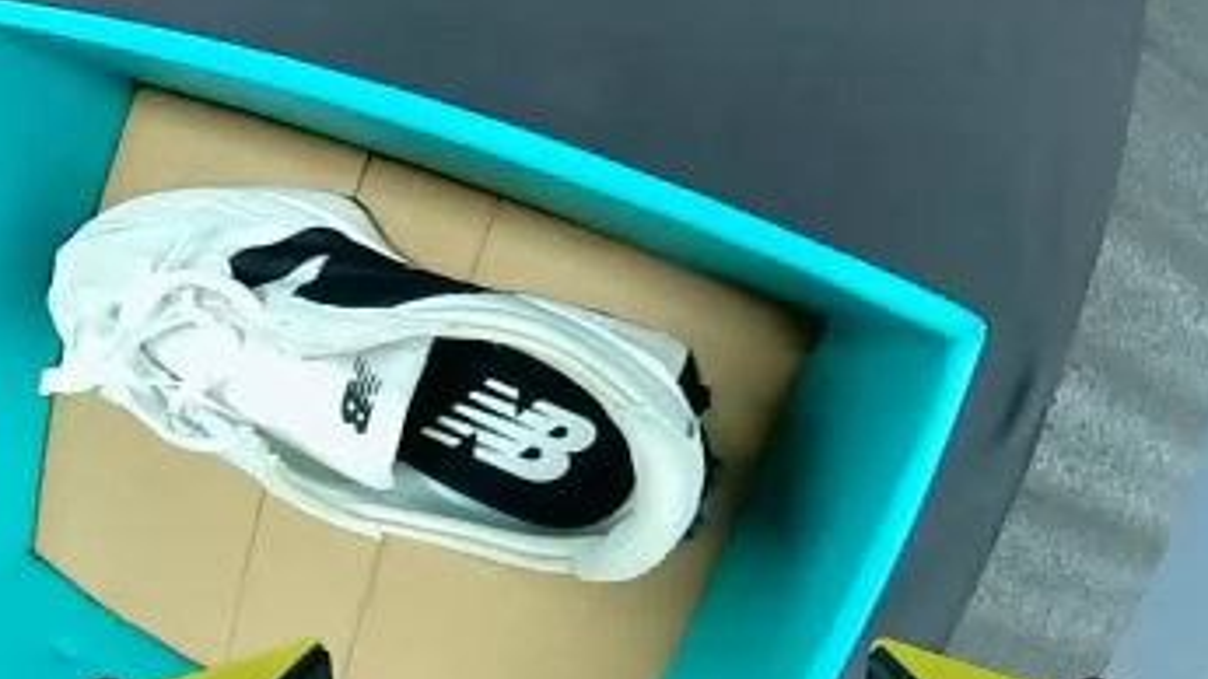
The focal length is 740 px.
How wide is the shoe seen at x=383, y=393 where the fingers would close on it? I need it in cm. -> Around 8.6 cm.
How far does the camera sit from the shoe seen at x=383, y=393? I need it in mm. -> Around 222 mm.
